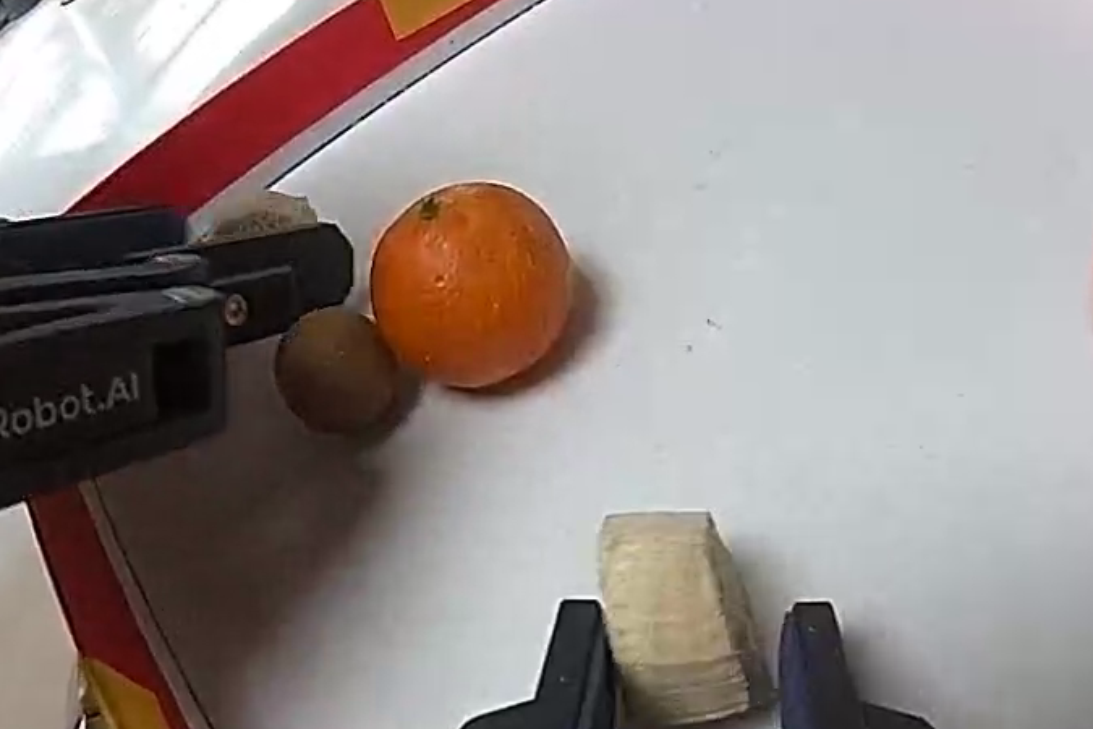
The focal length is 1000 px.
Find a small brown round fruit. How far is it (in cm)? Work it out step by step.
Pixel: (332, 368)
Opposite edges: (299, 322), (376, 426)
Apparent span = √((376 - 299)² + (426 - 322)²) = 129 px
Real span ≈ 2.2 cm
Depth = focal length · real span / apparent span = 1000 · 2.2 / 129 = 17.1 cm
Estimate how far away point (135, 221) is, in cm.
18.2
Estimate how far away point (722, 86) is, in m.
0.214
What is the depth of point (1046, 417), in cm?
15.1
